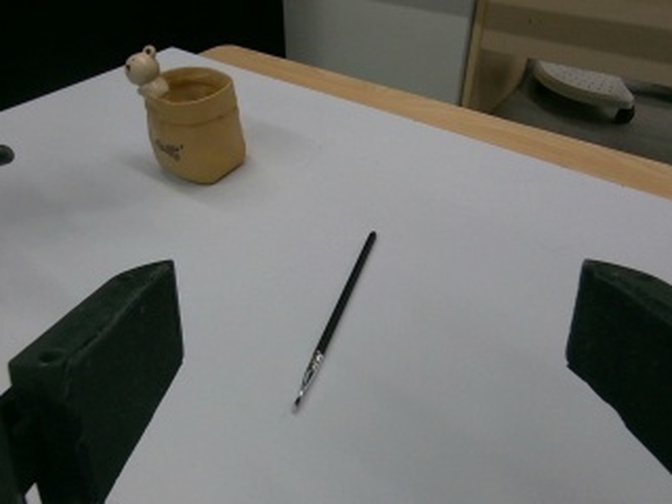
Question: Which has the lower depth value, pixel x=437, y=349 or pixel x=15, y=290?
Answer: Pixel x=437, y=349

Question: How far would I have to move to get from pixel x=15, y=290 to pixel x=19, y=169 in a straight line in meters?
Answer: 0.175 m

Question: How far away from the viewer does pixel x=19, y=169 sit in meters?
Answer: 0.428 m

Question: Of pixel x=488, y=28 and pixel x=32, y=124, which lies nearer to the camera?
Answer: Pixel x=32, y=124

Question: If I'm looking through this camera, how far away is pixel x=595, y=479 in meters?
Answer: 0.214 m

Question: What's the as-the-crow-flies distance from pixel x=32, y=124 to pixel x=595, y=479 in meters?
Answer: 0.590 m

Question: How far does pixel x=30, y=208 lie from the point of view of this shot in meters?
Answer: 0.381 m

